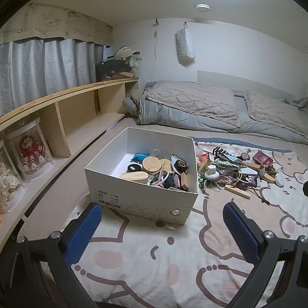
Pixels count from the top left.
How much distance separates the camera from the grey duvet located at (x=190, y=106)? 95.0 centimetres.
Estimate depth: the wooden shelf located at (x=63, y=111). 74.8 centimetres.
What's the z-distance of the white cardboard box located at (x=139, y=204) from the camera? 32.2 centimetres.
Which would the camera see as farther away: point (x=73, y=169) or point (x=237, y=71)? Point (x=237, y=71).
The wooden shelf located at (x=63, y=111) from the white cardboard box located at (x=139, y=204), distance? 77.9 centimetres.
